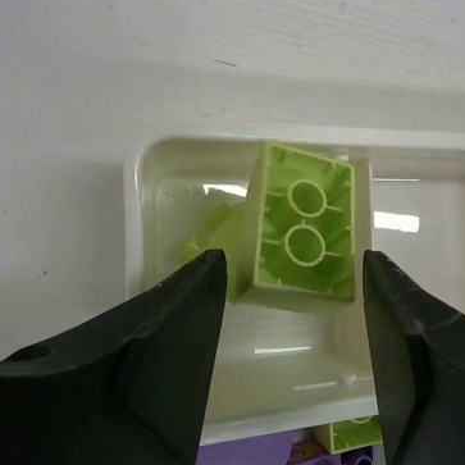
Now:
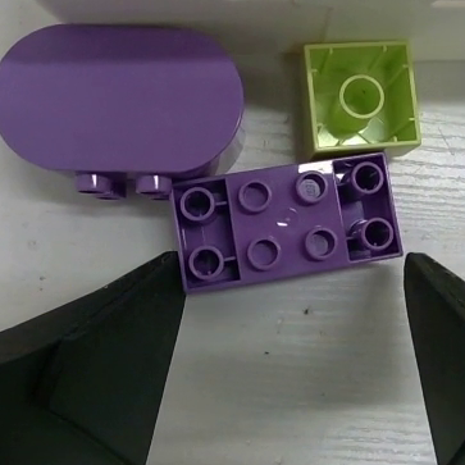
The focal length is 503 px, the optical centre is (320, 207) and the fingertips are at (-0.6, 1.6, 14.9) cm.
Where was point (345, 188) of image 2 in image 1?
out of view
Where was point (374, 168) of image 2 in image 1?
[368, 462]
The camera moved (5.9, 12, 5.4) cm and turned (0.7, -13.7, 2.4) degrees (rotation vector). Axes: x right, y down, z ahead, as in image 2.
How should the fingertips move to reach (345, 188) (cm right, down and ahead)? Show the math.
Match in image 1: out of view, so can't triangulate
Depth by eye ≈ 14.5 cm
Right of the camera = (x − centre x) × depth ÷ focal length = (345 − 320) × 14.5 ÷ 503 = 0.7 cm
Down from the camera = (y − centre y) × depth ÷ focal length = (188 − 207) × 14.5 ÷ 503 = -0.5 cm
From the fingertips = (right, down, depth) − fingertips = (0.7, -0.5, 14.5) − (-0.6, 1.6, 14.9) = (1.3, -2.1, -0.4) cm
Between the fingers? maybe
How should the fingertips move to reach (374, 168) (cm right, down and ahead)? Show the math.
Match in image 1: (368, 462)
Lens distortion: small
With the camera's turn undone = (368, 462) rotated by (-0.7, 13.7, -2.4) degrees = (507, 480)
Disparity in y = 480 − 168 = 312 px
Pixels from centre = 480 − 207 = 273 px
Depth = (focal length × move down − pixels from centre × move ahead) ÷ disparity = (503 × 12 − 273 × 5.4) ÷ 312 = (6036 − 1474.2) ÷ 312 = 4561.8 ÷ 312 = 14.6 cm
Right of the camera = (x − centre x) × depth ÷ focal length = (374 − 320) × 14.6 ÷ 503 = 1.6 cm
Down from the camera = (y − centre y) × depth ÷ focal length = (168 − 207) × 14.6 ÷ 503 = -1.1 cm
From the fingertips = (right, down, depth) − fingertips = (1.6, -1.1, 14.6) − (-0.6, 1.6, 14.9) = (2.2, -2.7, -0.3) cm
Between the fingers? no
